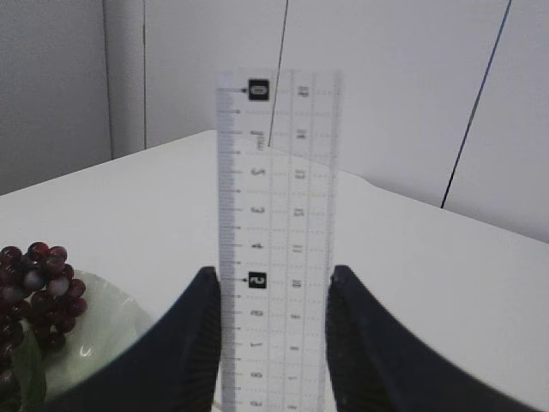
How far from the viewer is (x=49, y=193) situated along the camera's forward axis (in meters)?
0.691

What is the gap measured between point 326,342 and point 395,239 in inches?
23.17

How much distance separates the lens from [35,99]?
1021mm

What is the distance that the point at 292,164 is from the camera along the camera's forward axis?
0.104 m

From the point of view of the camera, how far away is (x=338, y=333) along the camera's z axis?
0.328 ft

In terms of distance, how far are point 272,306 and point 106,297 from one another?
0.355 m

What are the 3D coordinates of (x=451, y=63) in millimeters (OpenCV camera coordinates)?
(306, -220, 740)

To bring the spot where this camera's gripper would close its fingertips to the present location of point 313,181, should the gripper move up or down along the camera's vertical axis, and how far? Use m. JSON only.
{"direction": "up", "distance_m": 0.027}

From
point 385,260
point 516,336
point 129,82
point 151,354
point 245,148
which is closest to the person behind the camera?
point 151,354

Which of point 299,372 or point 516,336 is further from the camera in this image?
point 516,336

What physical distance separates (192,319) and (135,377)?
20 millimetres

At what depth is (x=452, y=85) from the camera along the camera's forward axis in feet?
2.461

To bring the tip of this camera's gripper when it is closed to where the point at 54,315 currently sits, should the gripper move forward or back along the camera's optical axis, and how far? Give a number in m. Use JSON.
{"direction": "forward", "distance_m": 0.280}

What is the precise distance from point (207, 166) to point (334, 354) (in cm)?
77.4

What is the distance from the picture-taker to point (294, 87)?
0.100 meters

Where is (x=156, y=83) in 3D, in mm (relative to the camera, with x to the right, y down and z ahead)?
(-313, -277, 1107)

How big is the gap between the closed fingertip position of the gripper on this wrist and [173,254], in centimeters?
47.9

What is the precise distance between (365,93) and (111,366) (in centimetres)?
81.7

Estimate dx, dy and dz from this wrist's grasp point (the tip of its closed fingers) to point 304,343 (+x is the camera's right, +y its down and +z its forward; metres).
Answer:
(0.009, 0.017, -0.004)

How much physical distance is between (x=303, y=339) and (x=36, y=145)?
1.131 m

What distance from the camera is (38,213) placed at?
0.634 meters

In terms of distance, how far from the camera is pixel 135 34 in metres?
1.081

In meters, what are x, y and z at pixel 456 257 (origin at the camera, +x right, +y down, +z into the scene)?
(0.275, 0.103, 0.645)

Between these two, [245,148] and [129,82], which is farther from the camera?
[129,82]

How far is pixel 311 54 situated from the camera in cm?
86.2

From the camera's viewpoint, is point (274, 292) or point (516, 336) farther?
point (516, 336)

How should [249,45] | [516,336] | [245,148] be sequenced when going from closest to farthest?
[245,148], [516,336], [249,45]
